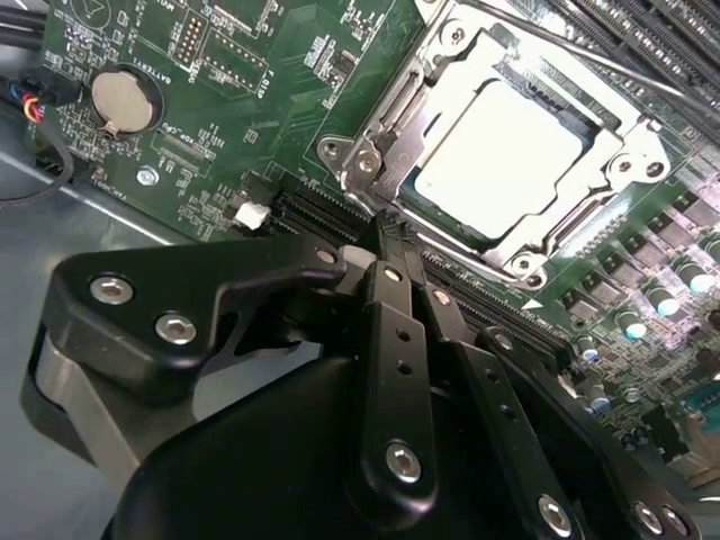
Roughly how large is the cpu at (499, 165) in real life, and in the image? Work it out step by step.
Actual span ≈ 4.3 cm
Edges: (460, 220), (541, 108)
Apparent span = √((541 − 460)² + (220 − 108)²) = 138 px
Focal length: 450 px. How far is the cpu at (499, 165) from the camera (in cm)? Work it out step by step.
Distance = focal length × actual span / apparent span = 450 × 4.3 / 138 = 14.0 cm
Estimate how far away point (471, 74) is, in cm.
13.1
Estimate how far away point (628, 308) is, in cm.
18.0
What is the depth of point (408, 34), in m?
0.13
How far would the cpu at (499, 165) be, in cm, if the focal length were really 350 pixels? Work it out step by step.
Distance = focal length × actual span / apparent span = 350 × 4.3 / 138 = 10.9 cm
